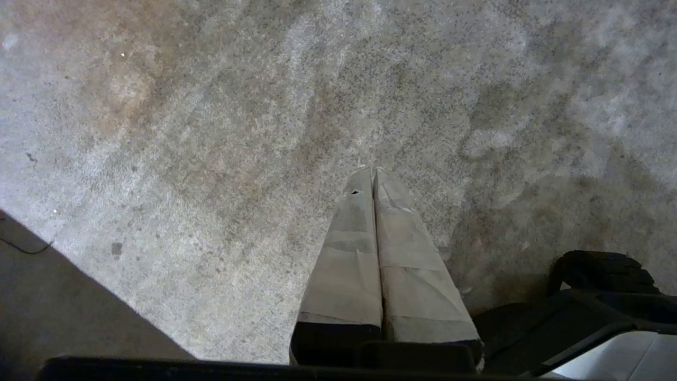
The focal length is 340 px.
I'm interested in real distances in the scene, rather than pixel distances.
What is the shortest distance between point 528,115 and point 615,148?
140 millimetres

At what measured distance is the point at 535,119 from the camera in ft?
1.639

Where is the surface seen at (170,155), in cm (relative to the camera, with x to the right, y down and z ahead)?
(-26.3, -6.3, 53.1)

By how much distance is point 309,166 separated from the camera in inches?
20.67

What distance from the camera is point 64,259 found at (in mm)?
568

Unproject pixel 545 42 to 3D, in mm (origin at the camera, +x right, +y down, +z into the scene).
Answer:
(293, -218, 481)

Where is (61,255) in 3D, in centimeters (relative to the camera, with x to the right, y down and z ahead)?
(-46.4, 10.0, 56.8)

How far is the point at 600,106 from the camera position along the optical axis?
1.615ft

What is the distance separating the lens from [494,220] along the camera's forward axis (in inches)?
20.77

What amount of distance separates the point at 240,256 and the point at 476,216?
0.379 m

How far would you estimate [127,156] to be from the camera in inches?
21.07

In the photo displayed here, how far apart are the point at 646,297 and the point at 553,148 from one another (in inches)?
9.27

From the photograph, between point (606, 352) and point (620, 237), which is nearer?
point (606, 352)

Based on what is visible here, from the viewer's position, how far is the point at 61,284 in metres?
0.576

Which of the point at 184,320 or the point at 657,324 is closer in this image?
the point at 657,324

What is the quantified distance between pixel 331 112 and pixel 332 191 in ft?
0.390

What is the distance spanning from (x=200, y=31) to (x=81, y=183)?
31.0cm

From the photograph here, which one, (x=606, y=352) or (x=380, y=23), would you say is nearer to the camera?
(x=606, y=352)

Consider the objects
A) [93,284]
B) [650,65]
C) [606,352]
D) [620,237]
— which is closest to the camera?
[606,352]

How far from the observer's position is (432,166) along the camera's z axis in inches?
20.36

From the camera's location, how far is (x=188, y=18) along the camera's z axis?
0.498m

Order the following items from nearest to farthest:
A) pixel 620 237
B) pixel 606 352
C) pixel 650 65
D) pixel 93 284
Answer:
pixel 606 352
pixel 650 65
pixel 620 237
pixel 93 284

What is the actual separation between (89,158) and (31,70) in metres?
0.153
